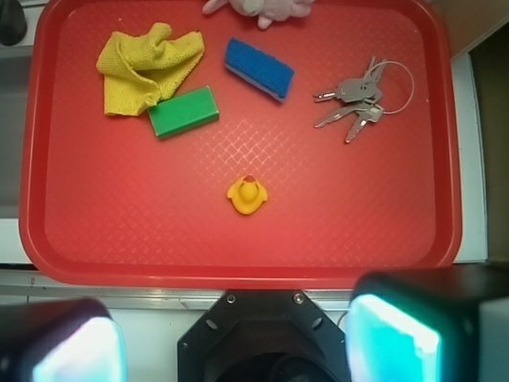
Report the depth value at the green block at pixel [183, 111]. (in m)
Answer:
0.279 meters
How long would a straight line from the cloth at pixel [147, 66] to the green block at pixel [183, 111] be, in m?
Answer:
0.047 meters
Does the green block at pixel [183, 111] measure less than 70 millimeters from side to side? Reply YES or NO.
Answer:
YES
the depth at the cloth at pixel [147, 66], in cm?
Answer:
26.3 centimeters
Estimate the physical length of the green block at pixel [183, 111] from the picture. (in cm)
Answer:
5.9 centimeters
